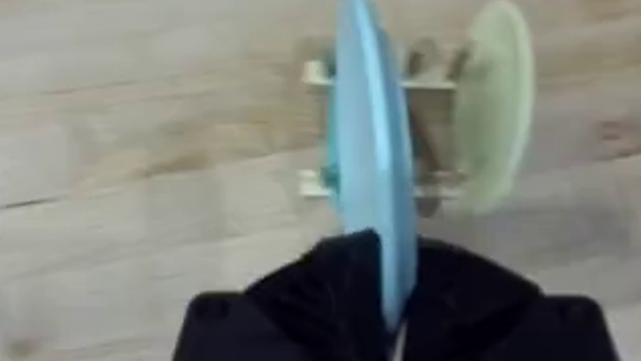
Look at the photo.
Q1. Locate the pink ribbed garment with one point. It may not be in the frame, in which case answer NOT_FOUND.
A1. NOT_FOUND

Q2. What's the camera's distance to the point at column 246, row 29?
A2. 18.7 inches.

Q3. Give a pixel on a cream plate, and its distance along the optical axis in inches. It may not be in the frame, in which case answer NOT_FOUND.
A3. column 498, row 77, 14.8 inches

Q4. Given 40 inches, is the point at column 168, row 283 nearer the camera than that?
A4. yes

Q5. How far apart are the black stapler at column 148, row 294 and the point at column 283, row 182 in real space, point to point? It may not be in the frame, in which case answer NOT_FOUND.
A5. NOT_FOUND

